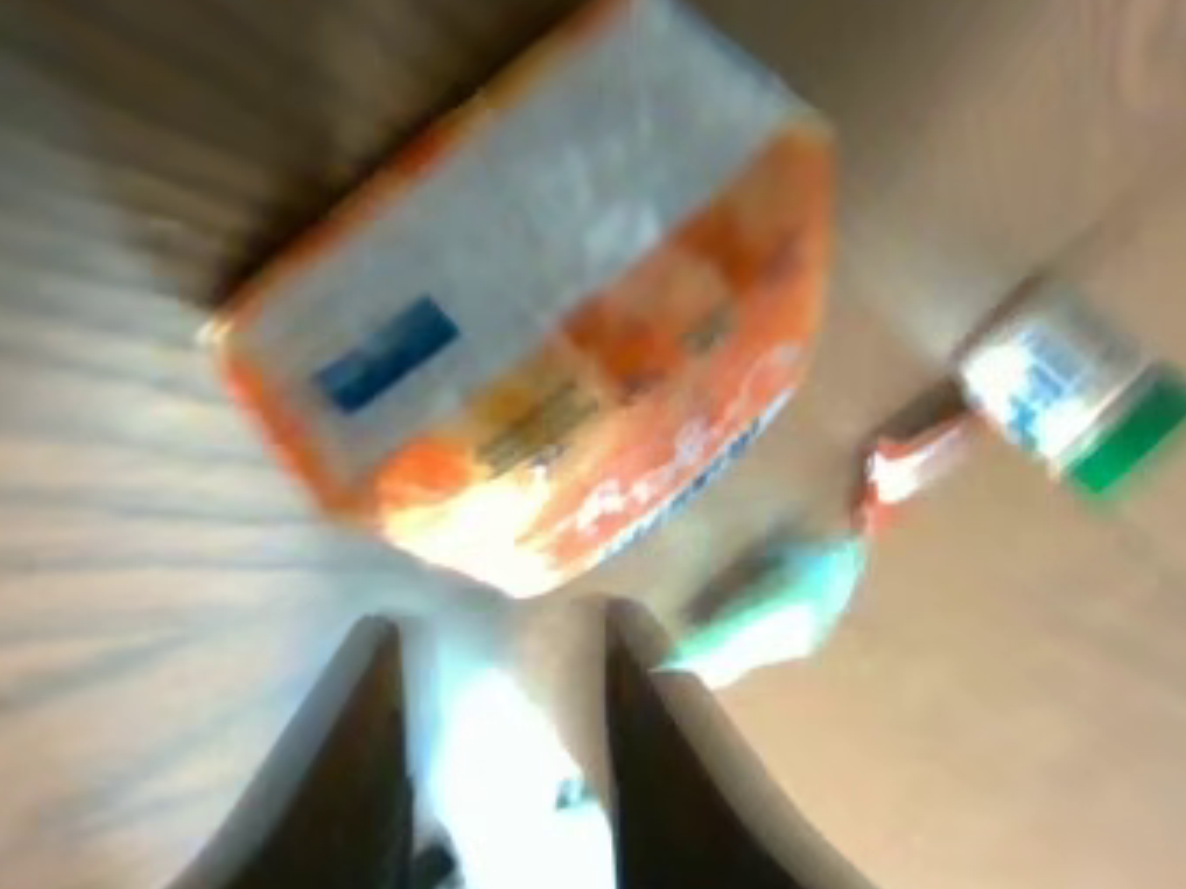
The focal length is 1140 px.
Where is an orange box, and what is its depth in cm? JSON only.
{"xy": [512, 348], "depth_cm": 9.5}
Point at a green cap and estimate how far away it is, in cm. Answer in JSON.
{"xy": [1166, 400], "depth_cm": 47.7}
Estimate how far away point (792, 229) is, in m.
0.103
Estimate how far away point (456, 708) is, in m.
0.321
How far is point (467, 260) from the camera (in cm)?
9.8
